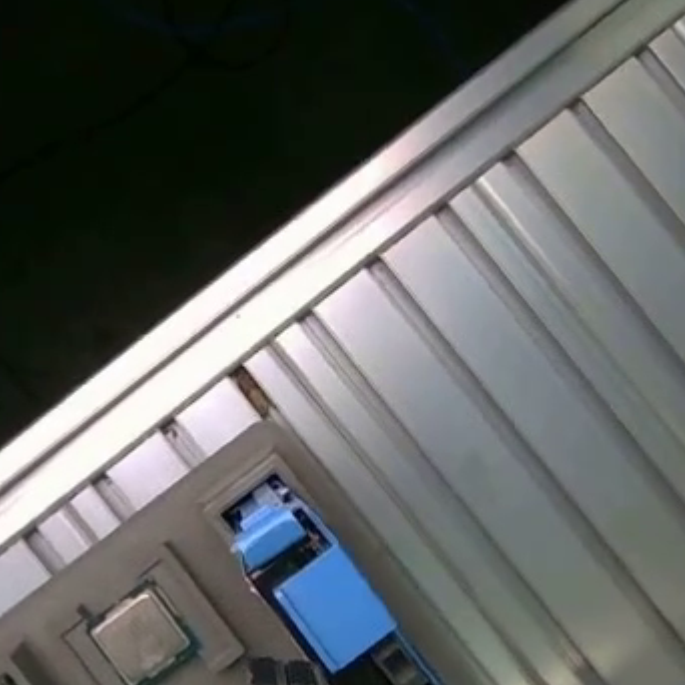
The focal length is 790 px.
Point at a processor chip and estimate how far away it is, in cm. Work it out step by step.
Position in the image: (139, 635)
Endpoints: (118, 605), (163, 669)
Apparent span = sqrt((163 - 118)^2 + (669 - 605)^2) = 78 px
Real span: about 3.4 cm
Distance from the camera = focal length * real span / apparent span = 790 * 3.4 / 78 = 34.4 cm
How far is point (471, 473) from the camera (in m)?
0.361
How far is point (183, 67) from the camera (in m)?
1.205
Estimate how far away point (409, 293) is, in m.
0.363
